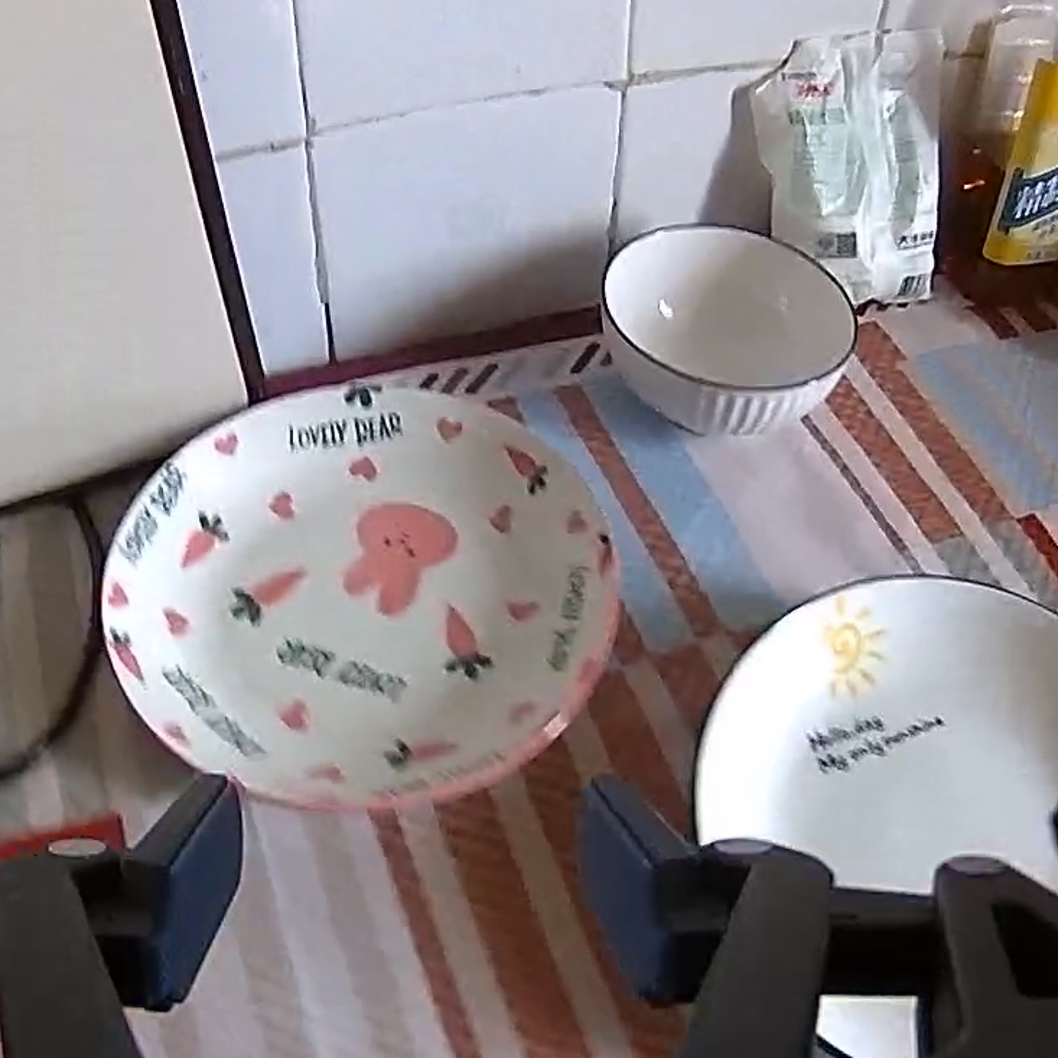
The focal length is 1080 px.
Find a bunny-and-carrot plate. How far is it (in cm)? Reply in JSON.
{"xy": [358, 598], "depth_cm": 43.5}
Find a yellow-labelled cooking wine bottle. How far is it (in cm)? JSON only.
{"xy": [1048, 103], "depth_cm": 44.4}
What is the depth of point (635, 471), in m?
0.48
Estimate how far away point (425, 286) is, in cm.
51.9
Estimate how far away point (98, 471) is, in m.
0.47
